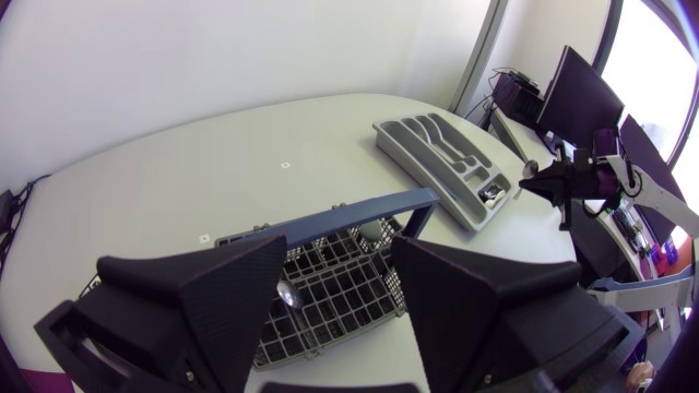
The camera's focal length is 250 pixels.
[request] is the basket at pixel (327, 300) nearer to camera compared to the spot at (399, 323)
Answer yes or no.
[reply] Yes.
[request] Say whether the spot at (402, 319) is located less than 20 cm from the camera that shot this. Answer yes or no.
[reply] No.
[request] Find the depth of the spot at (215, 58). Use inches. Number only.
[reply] 20.6
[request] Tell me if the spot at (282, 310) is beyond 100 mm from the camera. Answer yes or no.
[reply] Yes.
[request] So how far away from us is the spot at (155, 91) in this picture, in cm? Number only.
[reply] 47.0
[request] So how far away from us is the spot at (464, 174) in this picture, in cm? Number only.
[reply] 54.7
